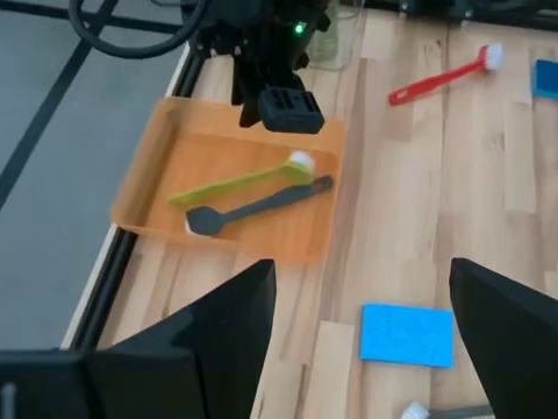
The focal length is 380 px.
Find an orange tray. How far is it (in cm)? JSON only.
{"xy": [195, 150], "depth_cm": 53.7}
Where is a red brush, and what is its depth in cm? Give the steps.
Pixel: (487, 62)
Edges: (395, 105), (503, 51)
Apparent span = √((503 - 395)² + (105 - 51)²) = 121 px
Physical span ≈ 19.0 cm
Distance from the camera = focal length · physical span / apparent span = 380 · 19.0 / 121 = 59.7 cm
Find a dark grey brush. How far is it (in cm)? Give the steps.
Pixel: (206, 220)
Edges: (187, 225), (316, 194)
Apparent span = √((316 - 187)² + (225 - 194)²) = 133 px
Physical span ≈ 16.9 cm
Distance from the camera = focal length · physical span / apparent span = 380 · 16.9 / 133 = 48.3 cm
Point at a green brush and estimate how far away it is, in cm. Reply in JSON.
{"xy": [297, 169], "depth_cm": 49.4}
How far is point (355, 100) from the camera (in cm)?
57.8
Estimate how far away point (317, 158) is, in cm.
53.5
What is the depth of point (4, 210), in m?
1.40
